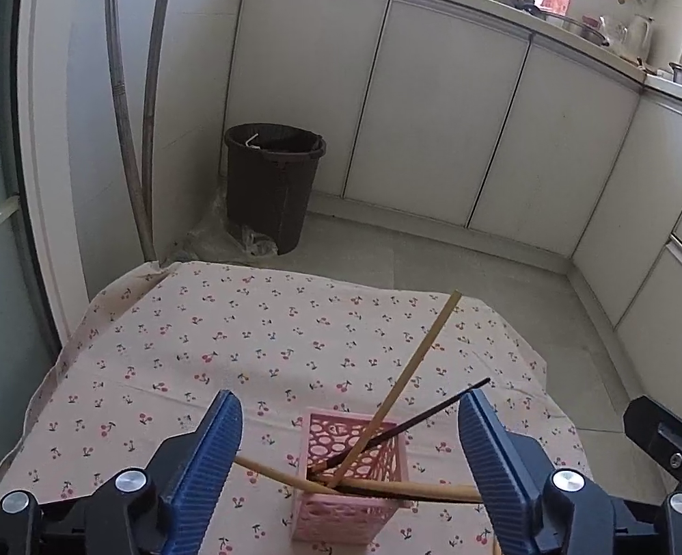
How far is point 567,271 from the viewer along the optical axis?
1.341 metres

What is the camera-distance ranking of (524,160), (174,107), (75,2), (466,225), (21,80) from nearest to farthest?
1. (21,80)
2. (75,2)
3. (174,107)
4. (524,160)
5. (466,225)

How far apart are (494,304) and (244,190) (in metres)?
0.743

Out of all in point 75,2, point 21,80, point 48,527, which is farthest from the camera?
point 75,2

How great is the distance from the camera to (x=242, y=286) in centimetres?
56.4

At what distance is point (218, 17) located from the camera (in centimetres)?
88.6

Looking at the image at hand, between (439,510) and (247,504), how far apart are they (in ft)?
0.582

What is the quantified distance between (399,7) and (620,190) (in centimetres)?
83.5

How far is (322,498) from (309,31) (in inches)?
44.04

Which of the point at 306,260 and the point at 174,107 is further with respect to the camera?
the point at 306,260

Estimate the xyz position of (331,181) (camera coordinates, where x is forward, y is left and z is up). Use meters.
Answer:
(1.258, 0.029, 0.292)

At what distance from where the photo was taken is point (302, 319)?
0.526 metres

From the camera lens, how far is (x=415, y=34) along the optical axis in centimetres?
98.7

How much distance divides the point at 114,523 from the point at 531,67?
1264 millimetres

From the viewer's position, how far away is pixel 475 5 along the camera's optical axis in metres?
0.910

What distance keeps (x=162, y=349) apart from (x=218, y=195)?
0.671m

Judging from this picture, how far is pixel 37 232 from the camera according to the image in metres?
0.342

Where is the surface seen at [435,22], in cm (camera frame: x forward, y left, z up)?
(96.3, -24.7, 68.4)

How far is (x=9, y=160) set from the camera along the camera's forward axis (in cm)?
28.4

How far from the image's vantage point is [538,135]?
1.098m

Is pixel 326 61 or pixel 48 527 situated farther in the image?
pixel 326 61

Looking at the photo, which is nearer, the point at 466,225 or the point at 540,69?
the point at 540,69

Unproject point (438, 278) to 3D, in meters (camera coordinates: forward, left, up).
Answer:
(1.191, -0.279, -0.001)
